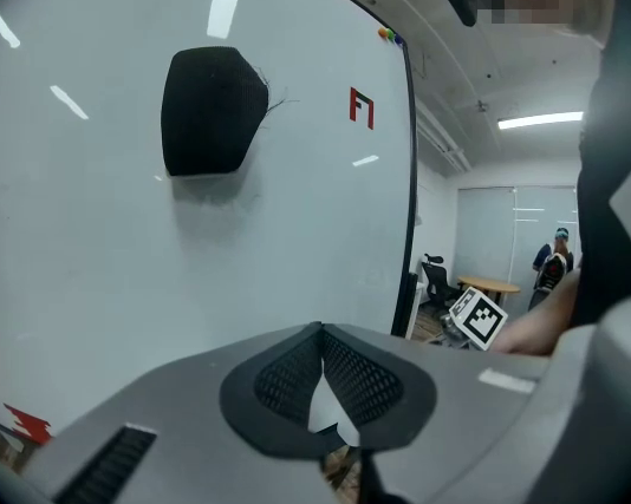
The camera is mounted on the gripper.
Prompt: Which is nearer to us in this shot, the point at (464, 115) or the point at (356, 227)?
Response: point at (356, 227)

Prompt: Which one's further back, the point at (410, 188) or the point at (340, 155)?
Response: point at (410, 188)

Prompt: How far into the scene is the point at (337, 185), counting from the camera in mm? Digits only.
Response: 206

